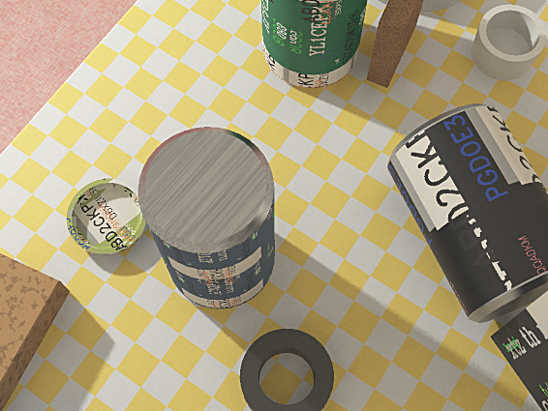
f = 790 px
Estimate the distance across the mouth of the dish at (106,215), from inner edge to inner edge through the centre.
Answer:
approx. 44mm
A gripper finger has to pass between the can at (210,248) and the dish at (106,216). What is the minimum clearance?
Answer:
approx. 18mm
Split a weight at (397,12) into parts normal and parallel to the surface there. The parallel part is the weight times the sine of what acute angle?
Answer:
approx. 0°
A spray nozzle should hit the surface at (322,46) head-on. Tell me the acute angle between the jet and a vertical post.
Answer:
approx. 90°
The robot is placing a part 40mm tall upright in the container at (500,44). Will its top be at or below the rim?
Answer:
no
